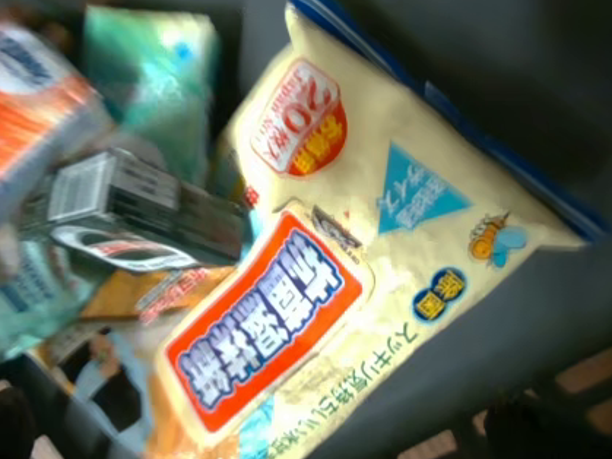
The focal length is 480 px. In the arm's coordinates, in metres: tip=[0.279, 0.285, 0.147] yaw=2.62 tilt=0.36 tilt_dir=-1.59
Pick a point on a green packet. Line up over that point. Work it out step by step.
Green packet: at (15, 310)
Going straight down, the gripper lands at: (292, 305)
Gap right in the image ≈ -0.129 m
Gap up in the image ≈ -0.014 m
Image right, in the arm's axes = (cos(yaw), sin(yaw)) = (cos(2.62), sin(2.62)) = (-0.867, 0.498)
Image up, in the arm's axes = (-sin(yaw), cos(yaw)) = (-0.498, -0.867)
Move = gap right × image right + gap up × image up = -0.129 × (-0.867, 0.498) + (-0.014) × (-0.498, -0.867) = (0.119, -0.052) m
New position = tip + move = (0.279, 0.285) + (0.119, -0.052) = (0.398, 0.233) m
Distance to move = √(0.119² + (-0.052)²) = 0.130 m
Already lined up (within 0.02 m)? 0.130 ≥ 0.02, so no
